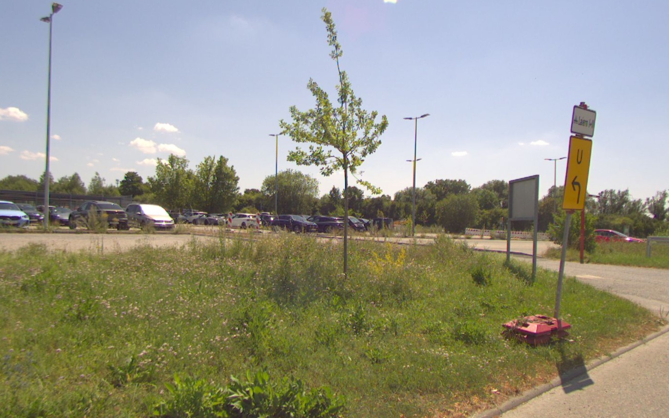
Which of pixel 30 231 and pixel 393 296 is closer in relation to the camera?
pixel 393 296

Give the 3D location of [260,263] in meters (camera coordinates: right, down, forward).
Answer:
(-1.46, 1.04, 9.36)

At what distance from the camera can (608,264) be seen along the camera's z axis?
18968 mm

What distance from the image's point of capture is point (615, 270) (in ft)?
53.7

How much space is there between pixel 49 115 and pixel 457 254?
19.9 metres

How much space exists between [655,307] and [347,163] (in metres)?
6.27

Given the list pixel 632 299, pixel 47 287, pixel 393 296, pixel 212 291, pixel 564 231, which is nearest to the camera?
pixel 47 287

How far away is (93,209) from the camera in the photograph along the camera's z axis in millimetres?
24114

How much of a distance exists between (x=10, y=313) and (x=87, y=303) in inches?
32.5

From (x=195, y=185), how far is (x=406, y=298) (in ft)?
198

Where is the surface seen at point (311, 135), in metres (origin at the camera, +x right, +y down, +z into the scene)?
(-0.41, -1.25, 8.57)

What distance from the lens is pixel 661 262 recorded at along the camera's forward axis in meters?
19.9

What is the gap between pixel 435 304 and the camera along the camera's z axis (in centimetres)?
763

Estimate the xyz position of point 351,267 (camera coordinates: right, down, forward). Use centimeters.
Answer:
(32, 115, 981)

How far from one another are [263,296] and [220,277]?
1.80 m

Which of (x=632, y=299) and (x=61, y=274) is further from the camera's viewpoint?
(x=632, y=299)

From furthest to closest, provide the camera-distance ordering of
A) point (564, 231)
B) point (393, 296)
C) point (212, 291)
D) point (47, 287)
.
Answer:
point (564, 231), point (393, 296), point (212, 291), point (47, 287)

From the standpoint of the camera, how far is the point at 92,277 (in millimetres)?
6123

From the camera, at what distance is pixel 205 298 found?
5.98 metres

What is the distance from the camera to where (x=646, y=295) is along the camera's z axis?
11.3 metres

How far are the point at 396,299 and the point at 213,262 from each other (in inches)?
130

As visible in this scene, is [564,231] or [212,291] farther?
[564,231]

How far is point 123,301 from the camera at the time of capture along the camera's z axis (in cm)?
557
